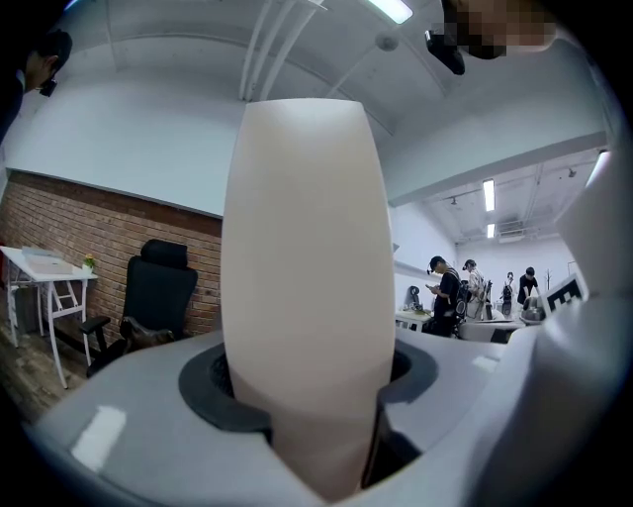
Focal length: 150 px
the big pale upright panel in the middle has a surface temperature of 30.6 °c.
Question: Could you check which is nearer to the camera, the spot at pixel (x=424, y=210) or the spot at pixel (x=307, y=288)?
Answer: The spot at pixel (x=307, y=288)

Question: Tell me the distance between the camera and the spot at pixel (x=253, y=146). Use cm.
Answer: 6 cm

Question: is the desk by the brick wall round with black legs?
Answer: no, its legs are white

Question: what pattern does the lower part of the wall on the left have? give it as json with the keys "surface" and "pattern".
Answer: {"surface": "lower left wall", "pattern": "brick"}

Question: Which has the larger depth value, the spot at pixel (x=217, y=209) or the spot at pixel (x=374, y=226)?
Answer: The spot at pixel (x=217, y=209)

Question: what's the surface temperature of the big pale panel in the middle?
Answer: 30.6 °c

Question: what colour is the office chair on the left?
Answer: the office chair is black.

